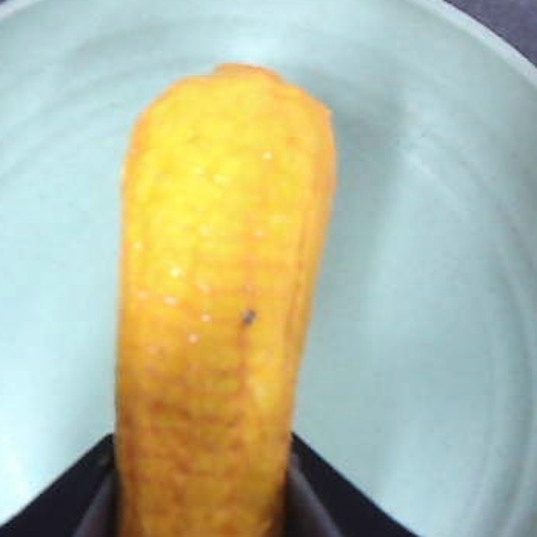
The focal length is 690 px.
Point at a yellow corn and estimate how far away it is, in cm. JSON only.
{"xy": [230, 160], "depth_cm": 10.3}
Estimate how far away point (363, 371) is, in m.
0.174
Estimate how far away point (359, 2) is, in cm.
15.9
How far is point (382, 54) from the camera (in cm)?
16.5
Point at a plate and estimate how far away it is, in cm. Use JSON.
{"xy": [490, 374], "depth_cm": 17.2}
